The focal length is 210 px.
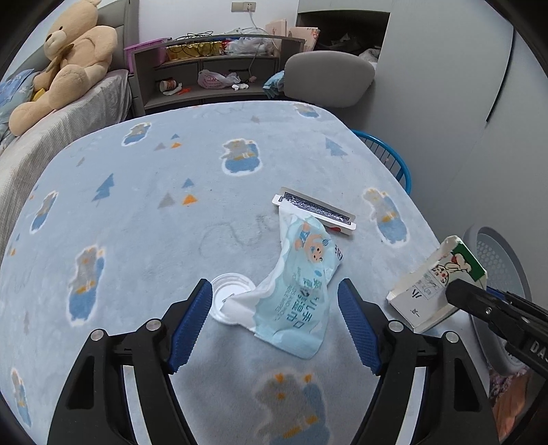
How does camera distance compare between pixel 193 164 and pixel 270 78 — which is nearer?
pixel 193 164

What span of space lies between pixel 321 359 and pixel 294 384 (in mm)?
28

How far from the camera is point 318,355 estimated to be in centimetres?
13.1

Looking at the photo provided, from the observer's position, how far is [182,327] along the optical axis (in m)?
0.073

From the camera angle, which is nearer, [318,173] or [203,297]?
[203,297]

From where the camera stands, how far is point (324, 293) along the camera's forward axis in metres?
0.139

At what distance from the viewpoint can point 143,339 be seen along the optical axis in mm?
60

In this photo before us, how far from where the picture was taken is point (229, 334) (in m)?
0.137

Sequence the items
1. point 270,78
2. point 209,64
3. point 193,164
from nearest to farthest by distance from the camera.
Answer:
point 193,164 < point 270,78 < point 209,64

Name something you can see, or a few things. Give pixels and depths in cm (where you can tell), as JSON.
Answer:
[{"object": "white round lid", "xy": [227, 291]}, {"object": "light blue wet-wipe pack", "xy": [301, 274], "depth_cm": 13.7}, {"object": "flat blue-patterned card box", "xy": [315, 211]}]

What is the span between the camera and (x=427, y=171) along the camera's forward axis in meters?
0.526

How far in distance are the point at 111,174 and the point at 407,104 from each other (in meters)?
0.819

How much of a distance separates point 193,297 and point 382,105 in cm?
86.9

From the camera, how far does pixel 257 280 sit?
16.7 centimetres

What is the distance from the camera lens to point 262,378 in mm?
118

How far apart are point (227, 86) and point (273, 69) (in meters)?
0.396

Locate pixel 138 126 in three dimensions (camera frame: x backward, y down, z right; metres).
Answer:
(-0.326, -0.195, -0.268)

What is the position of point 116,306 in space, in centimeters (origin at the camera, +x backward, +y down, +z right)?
(-13.2, 7.0, -13.6)
